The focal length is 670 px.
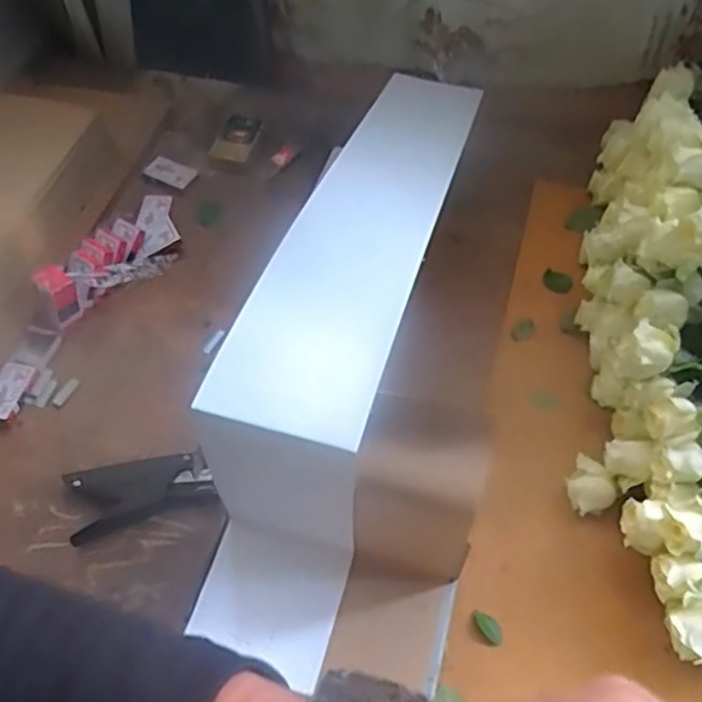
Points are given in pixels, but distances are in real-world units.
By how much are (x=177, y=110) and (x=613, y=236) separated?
67.1 centimetres

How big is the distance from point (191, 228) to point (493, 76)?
0.474 m

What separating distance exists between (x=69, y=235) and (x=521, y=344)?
0.561 meters

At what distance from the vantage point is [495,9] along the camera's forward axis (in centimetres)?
86.4

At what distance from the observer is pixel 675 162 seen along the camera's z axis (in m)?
0.639

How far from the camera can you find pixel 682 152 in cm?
63.3

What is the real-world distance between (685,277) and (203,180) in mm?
635

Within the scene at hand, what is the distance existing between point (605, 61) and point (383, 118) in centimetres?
34.0

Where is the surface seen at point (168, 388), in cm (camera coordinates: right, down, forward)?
(-20.1, 4.1, 74.0)

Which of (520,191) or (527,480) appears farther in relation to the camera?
(520,191)

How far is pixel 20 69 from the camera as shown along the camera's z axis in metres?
1.031

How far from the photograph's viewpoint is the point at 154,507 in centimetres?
66.1

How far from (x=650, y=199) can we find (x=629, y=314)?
0.115 metres

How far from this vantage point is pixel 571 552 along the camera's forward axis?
655mm

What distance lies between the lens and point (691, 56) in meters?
0.869

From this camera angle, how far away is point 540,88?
0.952 m

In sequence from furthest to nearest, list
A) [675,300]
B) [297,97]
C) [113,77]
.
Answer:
[113,77]
[297,97]
[675,300]

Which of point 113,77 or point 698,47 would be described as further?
point 113,77

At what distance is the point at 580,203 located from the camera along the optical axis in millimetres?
870

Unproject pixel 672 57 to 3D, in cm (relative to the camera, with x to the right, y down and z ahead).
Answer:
(42.0, -38.3, 87.8)

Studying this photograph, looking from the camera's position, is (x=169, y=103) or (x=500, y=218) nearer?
(x=500, y=218)

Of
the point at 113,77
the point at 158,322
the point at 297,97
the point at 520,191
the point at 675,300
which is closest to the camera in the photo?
the point at 675,300

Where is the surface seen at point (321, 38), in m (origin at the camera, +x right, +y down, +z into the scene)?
(-0.043, -0.457, 0.983)
